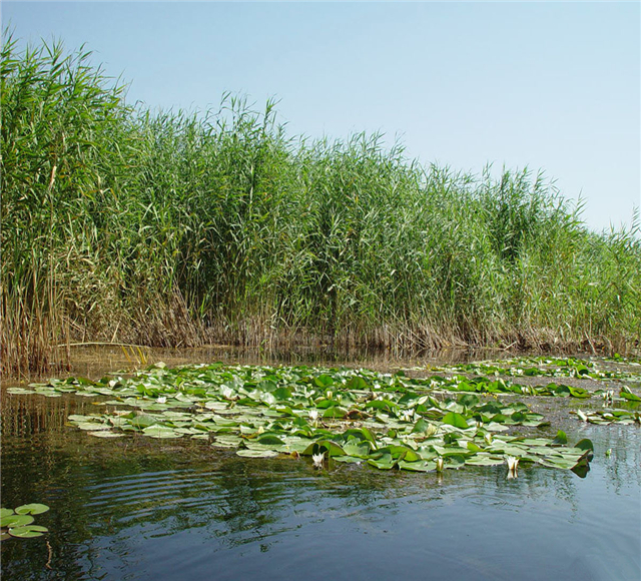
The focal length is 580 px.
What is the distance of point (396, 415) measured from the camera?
352 cm

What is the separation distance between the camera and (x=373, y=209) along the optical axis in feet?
29.4

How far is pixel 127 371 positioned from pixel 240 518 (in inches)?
145

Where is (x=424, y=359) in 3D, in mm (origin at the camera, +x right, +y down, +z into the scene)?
(1409, 932, 7930)

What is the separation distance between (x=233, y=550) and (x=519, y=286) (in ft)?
29.2

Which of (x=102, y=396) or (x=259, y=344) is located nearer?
(x=102, y=396)

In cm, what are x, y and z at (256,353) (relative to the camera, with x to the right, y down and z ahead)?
(-83, 82, 761)

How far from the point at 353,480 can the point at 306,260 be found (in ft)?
21.1

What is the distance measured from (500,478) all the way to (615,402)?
2.65 m

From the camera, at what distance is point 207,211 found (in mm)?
8266

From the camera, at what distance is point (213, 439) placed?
297cm

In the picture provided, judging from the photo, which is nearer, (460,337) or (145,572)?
(145,572)

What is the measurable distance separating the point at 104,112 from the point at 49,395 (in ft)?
9.68

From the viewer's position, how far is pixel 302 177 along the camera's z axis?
914cm

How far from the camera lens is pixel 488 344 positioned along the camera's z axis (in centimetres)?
955

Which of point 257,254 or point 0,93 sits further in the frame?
point 257,254

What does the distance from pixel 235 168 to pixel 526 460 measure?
652 centimetres

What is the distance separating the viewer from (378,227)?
912cm

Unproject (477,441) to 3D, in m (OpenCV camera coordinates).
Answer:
(0.81, 0.78, 3.02)

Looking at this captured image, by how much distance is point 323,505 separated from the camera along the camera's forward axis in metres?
2.09

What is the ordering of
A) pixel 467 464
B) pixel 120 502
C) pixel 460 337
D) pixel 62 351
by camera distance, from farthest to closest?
pixel 460 337 > pixel 62 351 > pixel 467 464 > pixel 120 502

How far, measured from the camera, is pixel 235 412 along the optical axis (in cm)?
360

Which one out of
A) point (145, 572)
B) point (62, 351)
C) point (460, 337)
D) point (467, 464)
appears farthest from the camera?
point (460, 337)
